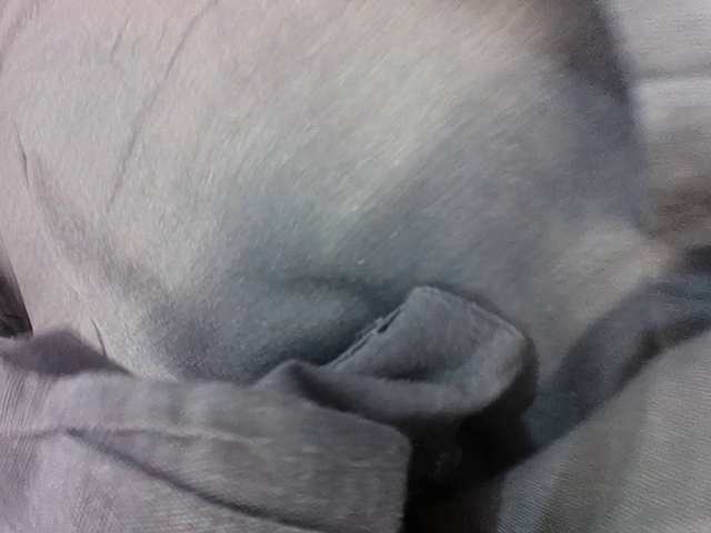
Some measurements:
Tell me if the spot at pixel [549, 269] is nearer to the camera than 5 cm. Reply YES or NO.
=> NO.
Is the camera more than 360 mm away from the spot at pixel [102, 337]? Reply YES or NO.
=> NO.
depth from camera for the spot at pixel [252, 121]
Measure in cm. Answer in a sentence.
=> The spot at pixel [252, 121] lies at roughly 10.8 cm from the camera.
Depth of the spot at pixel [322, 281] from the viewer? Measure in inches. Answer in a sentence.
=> From where the picture was taken, the spot at pixel [322, 281] is about 4.2 in away.
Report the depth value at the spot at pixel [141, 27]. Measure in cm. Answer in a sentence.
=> The range from the camera to the spot at pixel [141, 27] is 12.0 cm.
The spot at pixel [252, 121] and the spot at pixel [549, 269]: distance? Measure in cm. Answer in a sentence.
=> The vector from the spot at pixel [252, 121] to the spot at pixel [549, 269] has a length of 9.2 cm.
